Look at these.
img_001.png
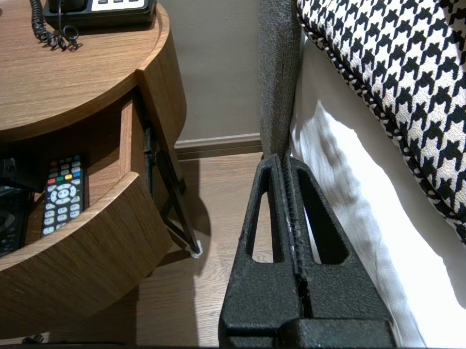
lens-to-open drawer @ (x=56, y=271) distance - 266 millimetres
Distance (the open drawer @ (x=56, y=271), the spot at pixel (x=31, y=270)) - 20 millimetres
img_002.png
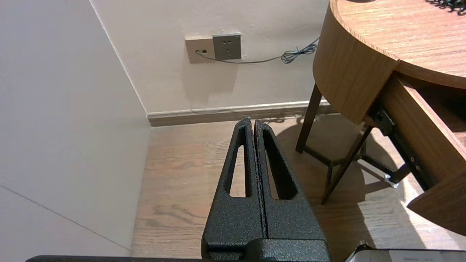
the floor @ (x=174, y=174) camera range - 875 millimetres
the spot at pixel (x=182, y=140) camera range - 965 millimetres
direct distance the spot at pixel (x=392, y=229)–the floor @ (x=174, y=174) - 747 millimetres
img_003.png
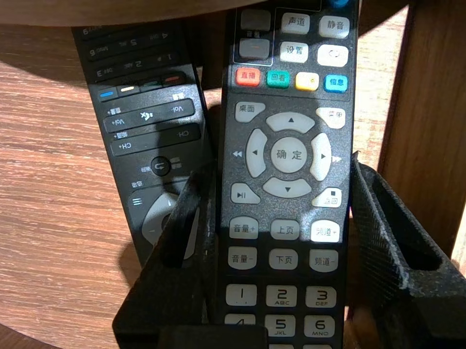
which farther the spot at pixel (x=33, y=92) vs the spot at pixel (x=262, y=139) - the spot at pixel (x=33, y=92)
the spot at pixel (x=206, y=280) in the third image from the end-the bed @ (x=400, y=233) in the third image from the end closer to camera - the bed @ (x=400, y=233) in the third image from the end
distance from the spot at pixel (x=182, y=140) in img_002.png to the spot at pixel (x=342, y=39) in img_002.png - 710 millimetres
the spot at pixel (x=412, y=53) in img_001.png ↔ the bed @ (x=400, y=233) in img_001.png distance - 155 millimetres
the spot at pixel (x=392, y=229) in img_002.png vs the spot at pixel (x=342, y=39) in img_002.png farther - the spot at pixel (x=392, y=229) in img_002.png
